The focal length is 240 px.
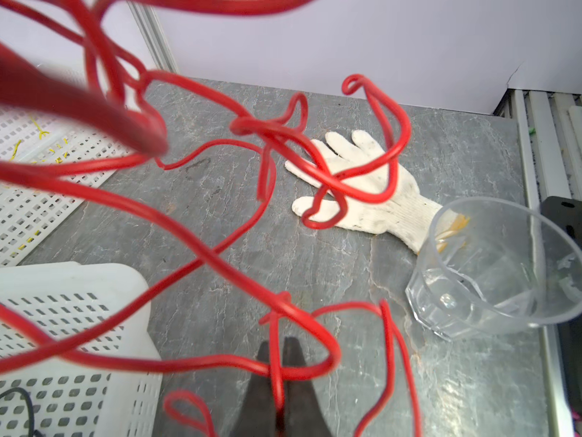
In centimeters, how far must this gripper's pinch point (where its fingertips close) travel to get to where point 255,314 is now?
15.1

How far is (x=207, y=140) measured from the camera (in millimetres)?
403

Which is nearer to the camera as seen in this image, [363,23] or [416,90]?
[363,23]

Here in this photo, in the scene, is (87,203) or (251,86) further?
(251,86)

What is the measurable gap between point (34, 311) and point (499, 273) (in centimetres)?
36.4

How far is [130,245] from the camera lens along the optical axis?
0.295m

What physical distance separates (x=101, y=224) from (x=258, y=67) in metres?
0.432

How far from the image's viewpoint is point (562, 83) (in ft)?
1.274

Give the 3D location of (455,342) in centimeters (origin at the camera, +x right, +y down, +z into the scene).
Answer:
(13.7, 9.7, 21.7)

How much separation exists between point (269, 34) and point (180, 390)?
0.554 metres

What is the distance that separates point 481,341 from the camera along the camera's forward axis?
0.216 metres

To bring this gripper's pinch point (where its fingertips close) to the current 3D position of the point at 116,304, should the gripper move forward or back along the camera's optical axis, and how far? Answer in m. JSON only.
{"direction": "forward", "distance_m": 0.073}

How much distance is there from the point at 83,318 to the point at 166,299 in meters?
0.079

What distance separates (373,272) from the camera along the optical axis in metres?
0.255

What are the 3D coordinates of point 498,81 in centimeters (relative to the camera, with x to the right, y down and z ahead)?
(32.8, -20.4, 41.0)

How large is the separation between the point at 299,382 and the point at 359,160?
0.302 metres

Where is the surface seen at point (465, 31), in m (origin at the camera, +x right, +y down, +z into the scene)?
(0.256, -0.260, 0.378)

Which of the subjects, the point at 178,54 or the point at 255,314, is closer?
the point at 255,314

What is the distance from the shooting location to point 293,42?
18.68 inches

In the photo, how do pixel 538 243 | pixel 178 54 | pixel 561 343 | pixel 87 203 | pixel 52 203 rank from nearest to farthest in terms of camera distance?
pixel 538 243 → pixel 561 343 → pixel 52 203 → pixel 87 203 → pixel 178 54

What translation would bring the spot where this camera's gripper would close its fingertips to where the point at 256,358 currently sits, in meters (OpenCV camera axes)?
(-0.024, 0.066, 0.123)

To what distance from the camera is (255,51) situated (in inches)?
20.25

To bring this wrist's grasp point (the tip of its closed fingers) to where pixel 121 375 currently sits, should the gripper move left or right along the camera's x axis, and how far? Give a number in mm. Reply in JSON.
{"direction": "left", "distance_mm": 81}

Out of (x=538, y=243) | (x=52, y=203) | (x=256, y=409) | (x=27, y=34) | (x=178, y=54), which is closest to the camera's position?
(x=256, y=409)

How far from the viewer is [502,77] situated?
0.406 meters

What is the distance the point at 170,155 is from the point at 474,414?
452mm

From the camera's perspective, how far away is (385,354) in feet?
0.704
